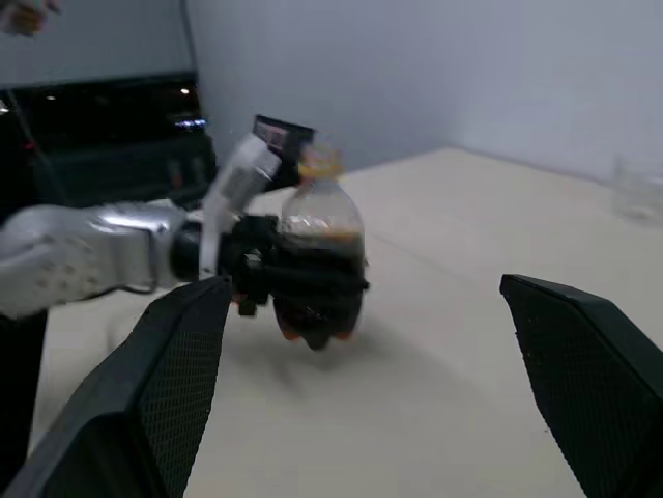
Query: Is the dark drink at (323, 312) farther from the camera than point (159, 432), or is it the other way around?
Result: the dark drink at (323, 312)
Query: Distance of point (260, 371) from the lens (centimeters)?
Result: 33.6 centimeters
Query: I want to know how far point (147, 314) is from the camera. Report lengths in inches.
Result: 2.8 inches
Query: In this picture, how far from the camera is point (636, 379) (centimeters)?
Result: 6.0 centimeters
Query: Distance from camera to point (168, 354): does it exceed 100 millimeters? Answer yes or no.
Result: no
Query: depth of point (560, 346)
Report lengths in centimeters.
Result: 7.8 centimeters
